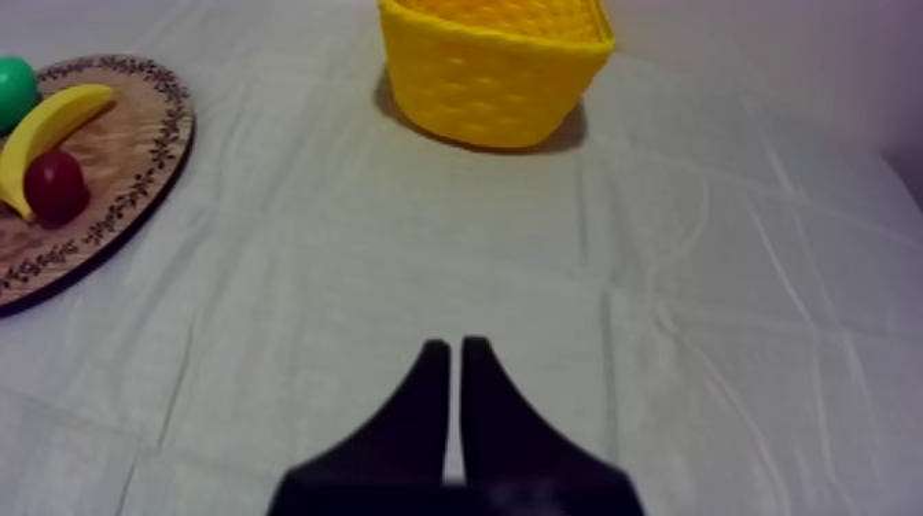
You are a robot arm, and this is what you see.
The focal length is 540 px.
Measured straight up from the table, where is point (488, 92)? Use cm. 6.0 centimetres.
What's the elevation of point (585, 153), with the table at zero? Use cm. 0.0 centimetres.
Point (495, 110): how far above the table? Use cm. 4.4 centimetres.
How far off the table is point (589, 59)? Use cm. 9.8 centimetres.
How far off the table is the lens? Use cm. 26.0 centimetres.
